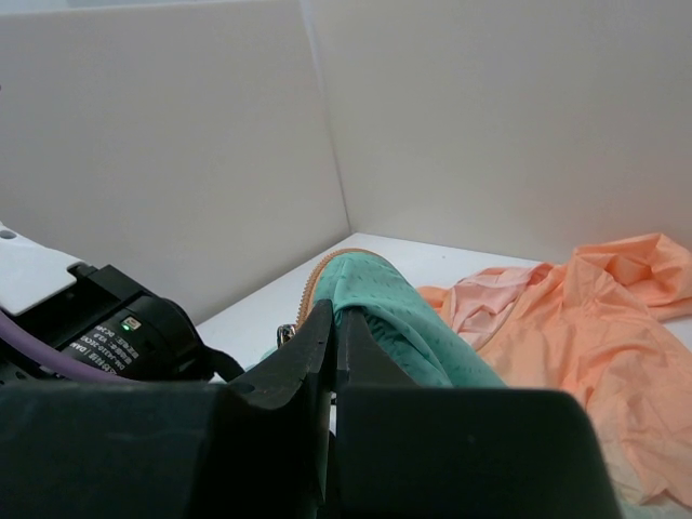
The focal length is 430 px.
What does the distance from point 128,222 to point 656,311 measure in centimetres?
81.1

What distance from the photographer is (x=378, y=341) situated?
0.135 metres

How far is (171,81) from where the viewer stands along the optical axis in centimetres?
70.8

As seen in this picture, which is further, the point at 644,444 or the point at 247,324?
the point at 247,324

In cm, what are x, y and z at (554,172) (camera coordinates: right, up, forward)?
(32.3, 13.6, 68.6)

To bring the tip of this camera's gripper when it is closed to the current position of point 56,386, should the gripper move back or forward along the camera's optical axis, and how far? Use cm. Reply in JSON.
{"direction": "back", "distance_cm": 11.5}

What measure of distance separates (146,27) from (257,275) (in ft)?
1.602

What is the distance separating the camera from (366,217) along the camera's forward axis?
1031mm

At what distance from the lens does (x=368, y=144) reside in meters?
0.922

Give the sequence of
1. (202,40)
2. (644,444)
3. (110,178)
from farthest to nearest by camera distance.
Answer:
(202,40) → (110,178) → (644,444)

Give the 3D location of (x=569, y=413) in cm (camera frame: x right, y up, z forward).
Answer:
(1.6, -1.2, 3.2)

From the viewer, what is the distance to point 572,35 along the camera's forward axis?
0.582 m

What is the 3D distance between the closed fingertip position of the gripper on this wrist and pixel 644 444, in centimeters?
40.4

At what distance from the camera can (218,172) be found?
804 millimetres

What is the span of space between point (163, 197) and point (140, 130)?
11.5 cm

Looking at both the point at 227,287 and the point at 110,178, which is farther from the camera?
the point at 227,287

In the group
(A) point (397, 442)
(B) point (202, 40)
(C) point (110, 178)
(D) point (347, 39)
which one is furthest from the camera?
(D) point (347, 39)

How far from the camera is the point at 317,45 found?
35.11 inches

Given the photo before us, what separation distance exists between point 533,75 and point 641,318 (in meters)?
0.382

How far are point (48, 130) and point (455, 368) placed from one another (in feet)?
2.231

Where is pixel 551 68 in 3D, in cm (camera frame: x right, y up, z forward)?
(28.9, 27.6, 61.8)

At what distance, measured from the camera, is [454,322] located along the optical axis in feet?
2.037

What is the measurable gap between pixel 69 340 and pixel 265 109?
29.57 inches

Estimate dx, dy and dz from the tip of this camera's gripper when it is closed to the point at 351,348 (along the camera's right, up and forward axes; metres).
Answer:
(0.005, -0.002, -0.052)

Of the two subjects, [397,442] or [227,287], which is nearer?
[397,442]

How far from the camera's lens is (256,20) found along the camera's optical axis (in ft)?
2.645

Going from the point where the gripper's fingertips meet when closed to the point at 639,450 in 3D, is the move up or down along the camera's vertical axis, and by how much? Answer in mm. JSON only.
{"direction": "down", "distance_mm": 162}
